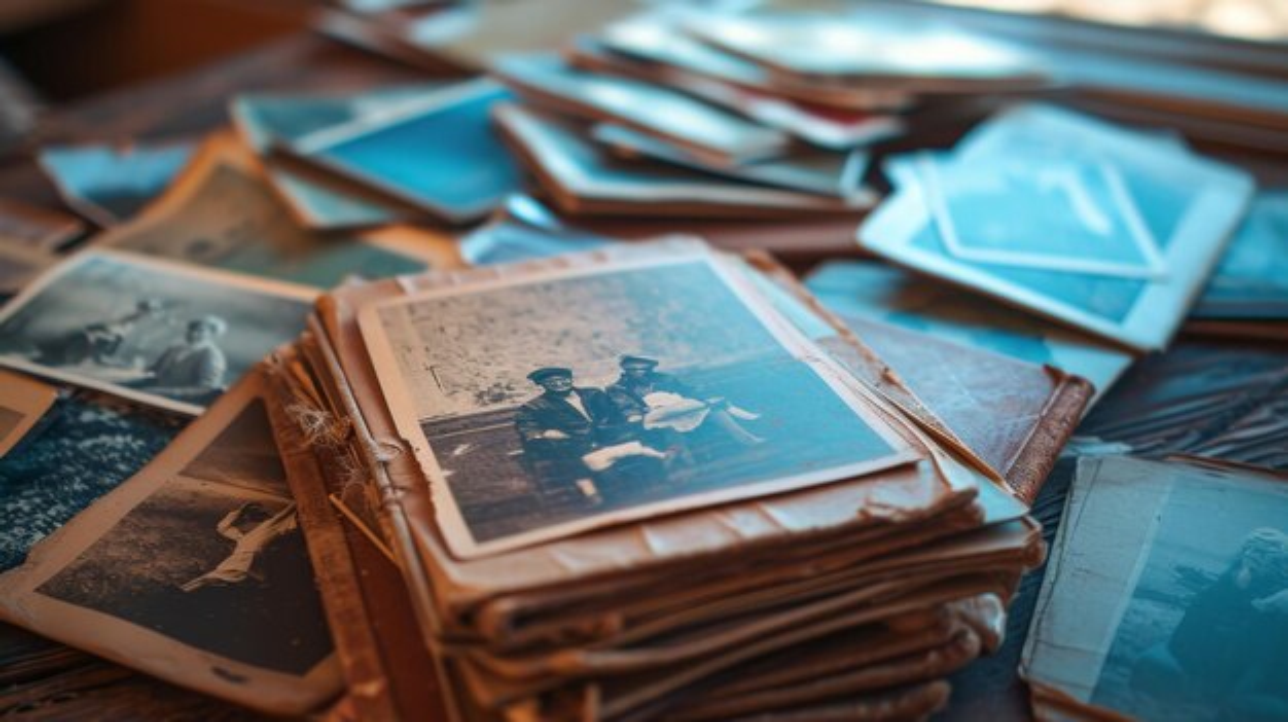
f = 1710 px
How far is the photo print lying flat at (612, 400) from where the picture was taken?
0.409 metres
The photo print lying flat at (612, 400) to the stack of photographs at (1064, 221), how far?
0.214 metres
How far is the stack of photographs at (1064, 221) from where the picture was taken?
0.557 metres
